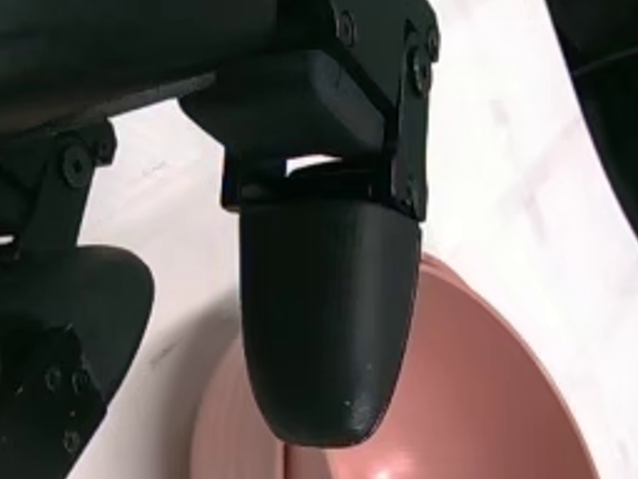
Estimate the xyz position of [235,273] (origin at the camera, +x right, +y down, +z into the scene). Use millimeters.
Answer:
(-26, 10, 302)

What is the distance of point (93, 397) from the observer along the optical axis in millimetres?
121

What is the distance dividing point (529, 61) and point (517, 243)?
0.101m

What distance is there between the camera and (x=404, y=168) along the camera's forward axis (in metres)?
0.135

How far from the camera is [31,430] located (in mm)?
108

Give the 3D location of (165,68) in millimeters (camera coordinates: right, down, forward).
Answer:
(-14, -15, 91)

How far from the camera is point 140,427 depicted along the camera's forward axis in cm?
26.2

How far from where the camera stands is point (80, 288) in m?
0.128

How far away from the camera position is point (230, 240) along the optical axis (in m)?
0.304

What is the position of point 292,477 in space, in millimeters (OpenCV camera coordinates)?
(-6, 55, 225)

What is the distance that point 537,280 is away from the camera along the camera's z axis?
18.40 inches

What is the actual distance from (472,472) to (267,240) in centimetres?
20.3

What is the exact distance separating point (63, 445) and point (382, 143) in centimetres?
5.6

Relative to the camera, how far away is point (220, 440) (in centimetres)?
24.5

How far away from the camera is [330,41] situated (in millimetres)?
118

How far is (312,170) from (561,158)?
0.400 meters
